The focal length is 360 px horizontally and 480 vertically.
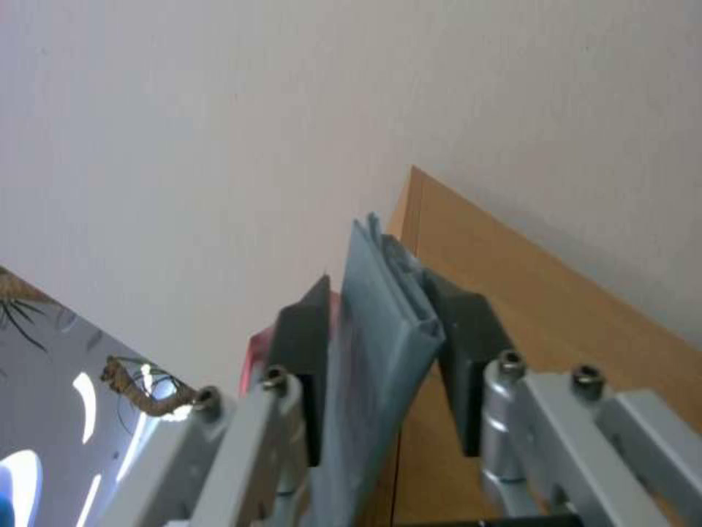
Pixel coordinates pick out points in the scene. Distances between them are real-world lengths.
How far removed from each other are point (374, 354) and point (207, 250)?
0.430 meters

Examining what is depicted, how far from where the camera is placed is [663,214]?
371mm

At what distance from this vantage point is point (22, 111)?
0.458m

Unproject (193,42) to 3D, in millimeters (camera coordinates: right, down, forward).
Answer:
(-174, -184, 391)

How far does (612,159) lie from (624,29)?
0.090 meters

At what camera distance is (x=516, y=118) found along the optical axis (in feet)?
1.188

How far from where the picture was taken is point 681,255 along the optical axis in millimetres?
382

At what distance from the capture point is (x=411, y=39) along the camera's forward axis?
13.92 inches

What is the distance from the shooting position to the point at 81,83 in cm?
43.0

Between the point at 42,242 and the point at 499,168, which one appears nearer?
the point at 499,168

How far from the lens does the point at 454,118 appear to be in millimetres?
372

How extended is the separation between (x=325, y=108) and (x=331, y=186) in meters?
0.066

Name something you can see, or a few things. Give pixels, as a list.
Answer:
- table (556, 309)
- garbage bag (380, 329)

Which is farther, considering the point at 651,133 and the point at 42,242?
the point at 42,242

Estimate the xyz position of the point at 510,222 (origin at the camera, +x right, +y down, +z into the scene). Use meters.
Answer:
(0.177, -0.035, 0.395)

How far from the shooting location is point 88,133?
45.2 cm

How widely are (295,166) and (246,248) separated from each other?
0.113 m
